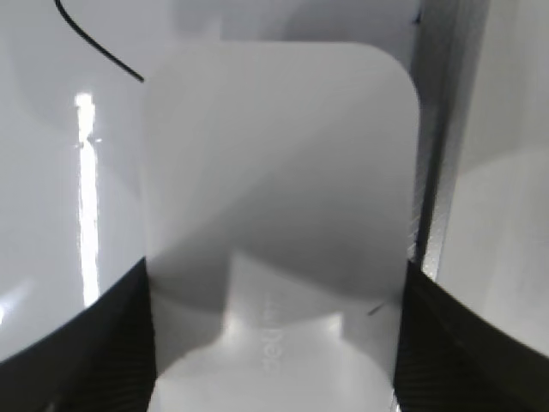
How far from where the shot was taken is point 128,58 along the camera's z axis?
0.145 metres

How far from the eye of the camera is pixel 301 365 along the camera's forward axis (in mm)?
102

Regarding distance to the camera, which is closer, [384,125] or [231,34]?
[384,125]

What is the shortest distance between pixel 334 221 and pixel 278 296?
2.2cm

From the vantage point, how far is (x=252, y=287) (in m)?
0.098

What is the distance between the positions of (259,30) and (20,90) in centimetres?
9.2

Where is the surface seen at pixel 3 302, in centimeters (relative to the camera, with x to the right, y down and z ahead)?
(-11.8, 4.8, 18.3)

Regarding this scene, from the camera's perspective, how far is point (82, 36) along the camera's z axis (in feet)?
0.478

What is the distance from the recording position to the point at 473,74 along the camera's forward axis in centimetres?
12.8

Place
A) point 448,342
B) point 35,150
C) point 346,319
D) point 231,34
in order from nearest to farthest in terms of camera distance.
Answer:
point 448,342
point 346,319
point 231,34
point 35,150

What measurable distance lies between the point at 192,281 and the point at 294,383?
3.5 cm

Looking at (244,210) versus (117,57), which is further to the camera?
(117,57)

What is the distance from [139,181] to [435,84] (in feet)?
0.350

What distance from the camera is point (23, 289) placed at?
0.588 ft

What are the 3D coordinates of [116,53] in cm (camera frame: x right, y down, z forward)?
(-5.5, -4.7, 14.5)

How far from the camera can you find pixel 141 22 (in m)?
0.141

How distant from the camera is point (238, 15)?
0.134m

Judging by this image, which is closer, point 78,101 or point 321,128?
point 321,128

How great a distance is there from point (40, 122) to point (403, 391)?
15.0 cm

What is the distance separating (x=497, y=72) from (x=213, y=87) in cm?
9.0

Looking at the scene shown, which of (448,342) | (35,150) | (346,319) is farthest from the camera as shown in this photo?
(35,150)

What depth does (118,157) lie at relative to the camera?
0.155 m

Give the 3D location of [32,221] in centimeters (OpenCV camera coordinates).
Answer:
(-9.8, 1.2, 16.9)
